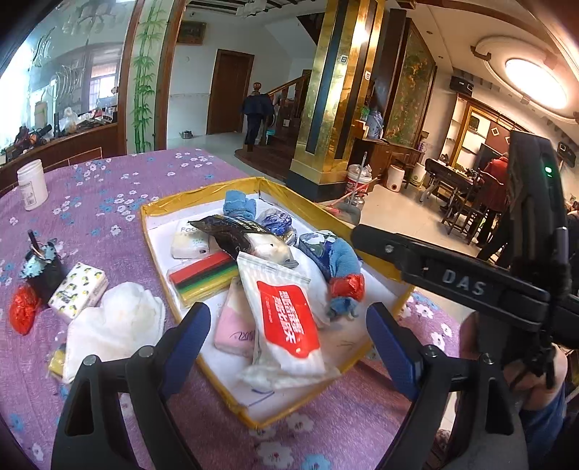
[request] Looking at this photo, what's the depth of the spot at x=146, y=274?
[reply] Approximately 228 mm.
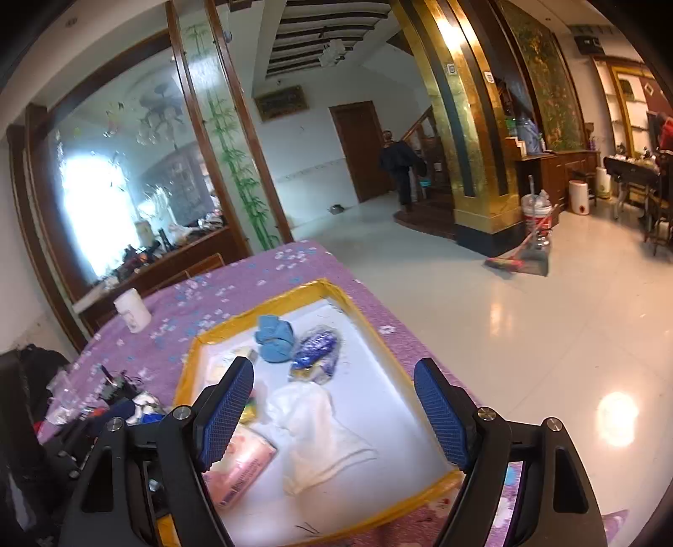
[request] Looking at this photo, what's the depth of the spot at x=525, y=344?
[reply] Approximately 1016 mm.
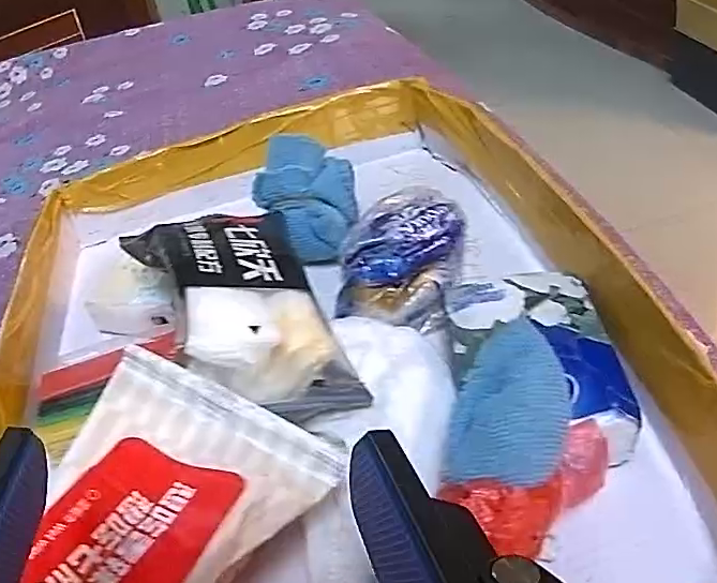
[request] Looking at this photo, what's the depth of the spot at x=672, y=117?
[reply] Approximately 1943 mm.
